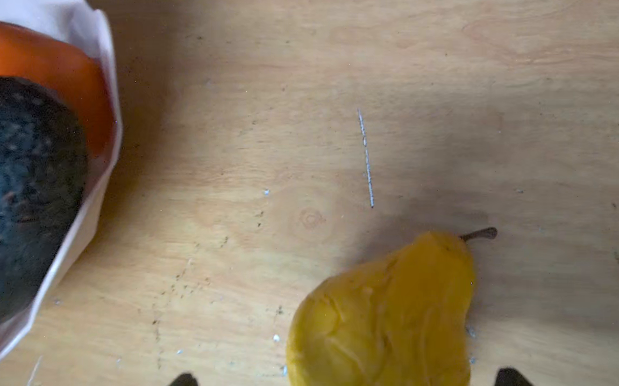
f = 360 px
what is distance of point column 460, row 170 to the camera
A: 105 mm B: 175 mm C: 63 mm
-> B
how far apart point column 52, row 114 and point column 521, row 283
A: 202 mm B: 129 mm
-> A
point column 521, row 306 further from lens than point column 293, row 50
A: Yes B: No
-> B
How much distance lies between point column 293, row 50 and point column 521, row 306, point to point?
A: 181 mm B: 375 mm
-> A
